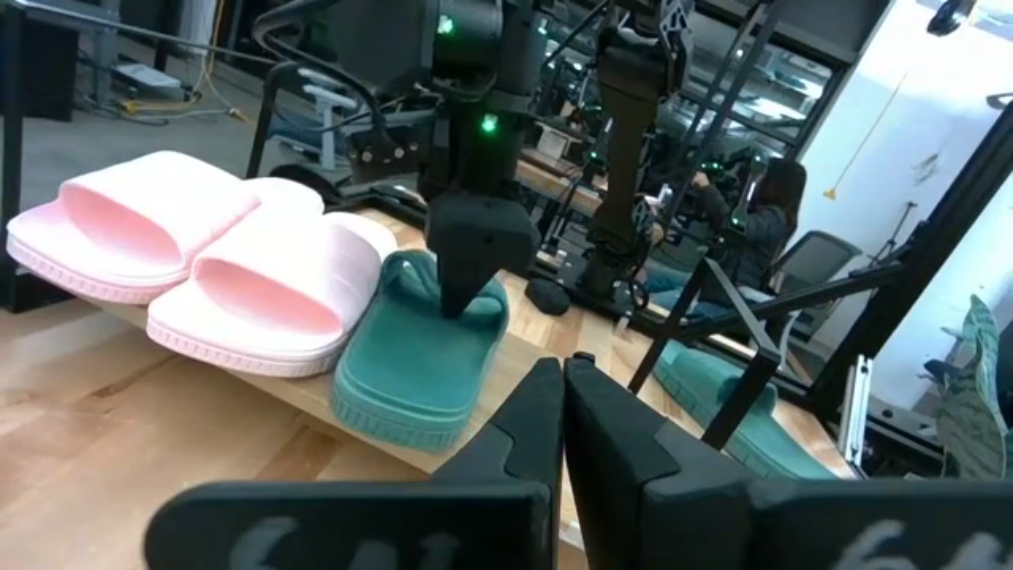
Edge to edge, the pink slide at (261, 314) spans 0.095 m.
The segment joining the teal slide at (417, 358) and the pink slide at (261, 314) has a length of 0.091 m.
